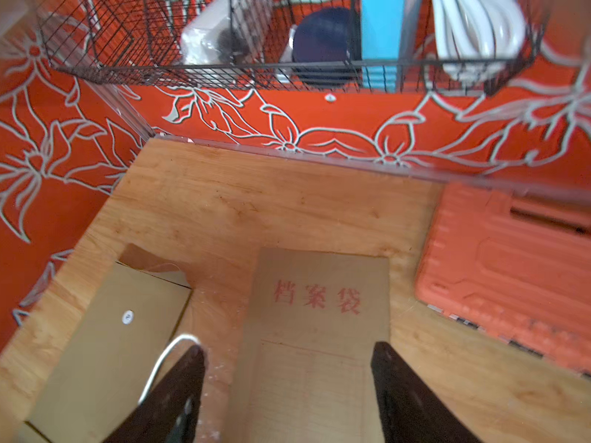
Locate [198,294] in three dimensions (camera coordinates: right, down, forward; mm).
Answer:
(-197, 136, 497)

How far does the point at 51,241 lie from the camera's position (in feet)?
2.065

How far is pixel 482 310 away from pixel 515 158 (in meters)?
0.260

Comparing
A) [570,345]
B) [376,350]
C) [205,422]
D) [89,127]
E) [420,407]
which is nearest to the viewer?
[420,407]

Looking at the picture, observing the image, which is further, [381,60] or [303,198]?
[303,198]

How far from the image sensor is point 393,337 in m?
0.387

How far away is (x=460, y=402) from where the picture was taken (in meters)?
0.338

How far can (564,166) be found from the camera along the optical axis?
15.91 inches

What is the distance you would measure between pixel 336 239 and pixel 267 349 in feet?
0.717

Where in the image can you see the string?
(167, 352)

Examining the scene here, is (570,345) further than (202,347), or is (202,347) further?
(202,347)

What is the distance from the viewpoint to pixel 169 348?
46.3 cm

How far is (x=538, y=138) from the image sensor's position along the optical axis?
38.4 centimetres

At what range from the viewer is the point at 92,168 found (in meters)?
0.680

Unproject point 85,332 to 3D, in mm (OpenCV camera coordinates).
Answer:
(-446, 220, 518)

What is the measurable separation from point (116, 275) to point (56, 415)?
0.246 meters

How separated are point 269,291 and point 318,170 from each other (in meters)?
0.268

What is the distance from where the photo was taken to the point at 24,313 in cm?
61.1
